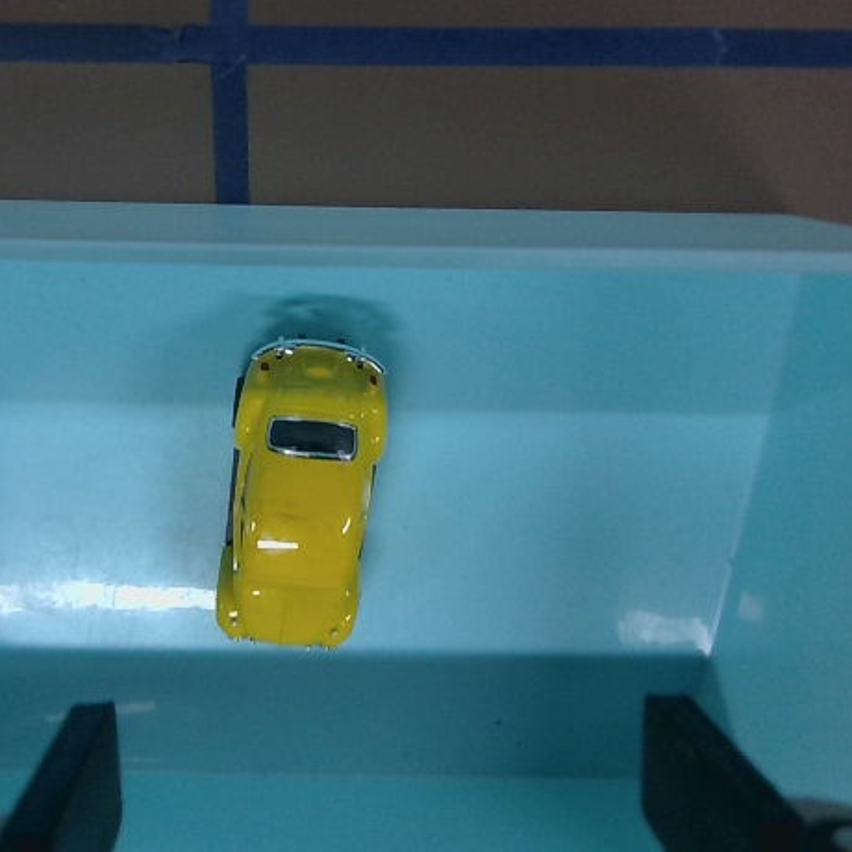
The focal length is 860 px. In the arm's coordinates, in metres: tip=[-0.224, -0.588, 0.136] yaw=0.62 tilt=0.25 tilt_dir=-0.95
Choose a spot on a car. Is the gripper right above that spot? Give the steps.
Car: at (310, 399)
Spot straight below the gripper: (352, 493)
Offset right in the image ~ -0.012 m
Offset up in the image ~ 0.027 m
Image right, in the arm's axes = (cos(yaw), sin(yaw)) = (cos(0.62), sin(0.62)) = (0.814, 0.581)
Image up, in the arm's axes = (-sin(yaw), cos(yaw)) = (-0.581, 0.814)
Move = offset right * image right + offset up * image up = -0.012 * (0.814, 0.581) + 0.027 * (-0.581, 0.814) = (-0.025, 0.015) m
Target = tip + move = (-0.224, -0.588) + (-0.025, 0.015) = (-0.249, -0.573) m
Length of the move = sqrt((-0.025)**2 + 0.015**2) = 0.029 m
Lined up (within 0.02 m)? 0.029 >= 0.02, so no
